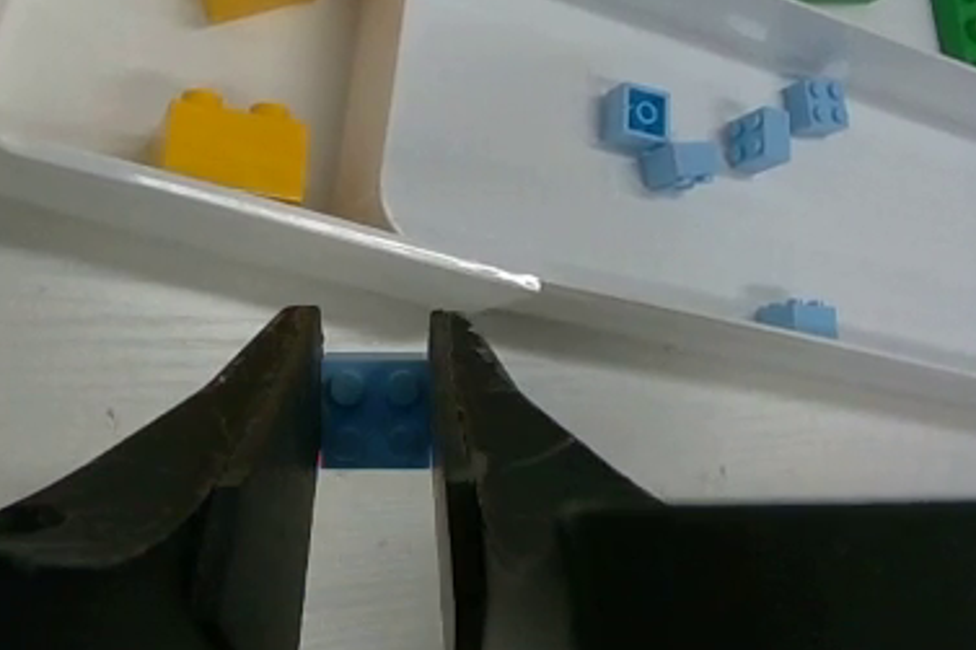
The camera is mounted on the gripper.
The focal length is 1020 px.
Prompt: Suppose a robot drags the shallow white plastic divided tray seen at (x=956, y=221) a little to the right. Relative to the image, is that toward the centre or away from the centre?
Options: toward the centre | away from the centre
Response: away from the centre

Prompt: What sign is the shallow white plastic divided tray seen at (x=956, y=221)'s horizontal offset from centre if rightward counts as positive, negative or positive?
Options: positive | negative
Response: positive

